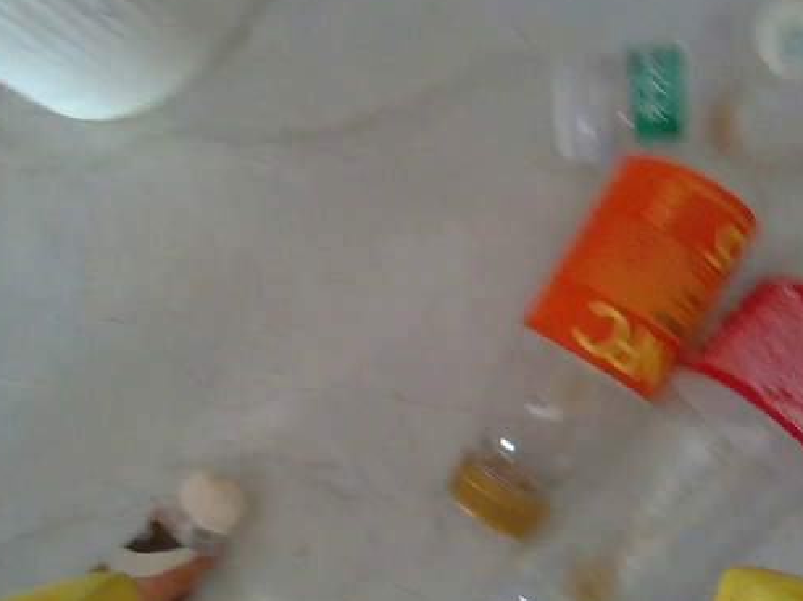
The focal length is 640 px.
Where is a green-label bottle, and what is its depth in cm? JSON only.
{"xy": [631, 97], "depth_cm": 24.7}
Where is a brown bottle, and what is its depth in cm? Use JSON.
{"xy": [171, 564], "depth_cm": 29.0}
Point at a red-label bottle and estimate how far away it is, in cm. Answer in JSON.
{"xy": [800, 371], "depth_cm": 20.2}
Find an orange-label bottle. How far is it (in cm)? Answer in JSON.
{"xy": [639, 284], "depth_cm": 22.1}
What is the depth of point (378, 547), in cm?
29.6
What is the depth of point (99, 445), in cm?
35.8
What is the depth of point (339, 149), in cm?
34.1
